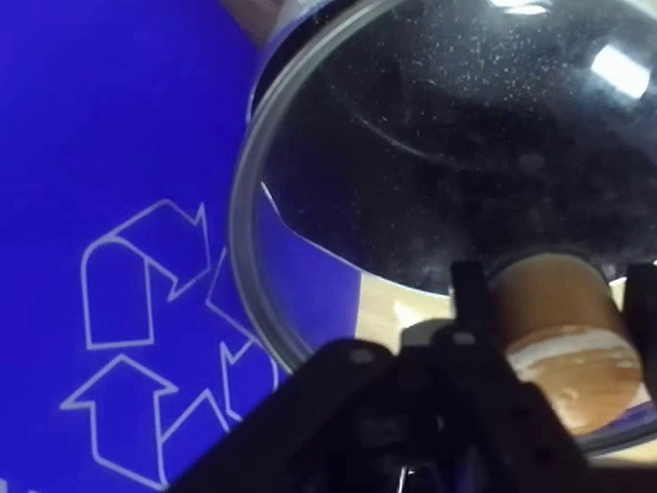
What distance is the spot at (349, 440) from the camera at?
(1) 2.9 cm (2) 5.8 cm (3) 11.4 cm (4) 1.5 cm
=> 3
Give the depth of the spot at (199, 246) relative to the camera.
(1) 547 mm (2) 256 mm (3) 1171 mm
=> 2
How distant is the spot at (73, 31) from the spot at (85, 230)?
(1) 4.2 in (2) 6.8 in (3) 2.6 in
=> 3
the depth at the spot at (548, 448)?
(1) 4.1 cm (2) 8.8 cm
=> 2
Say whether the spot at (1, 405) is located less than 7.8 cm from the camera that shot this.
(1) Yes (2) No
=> 2
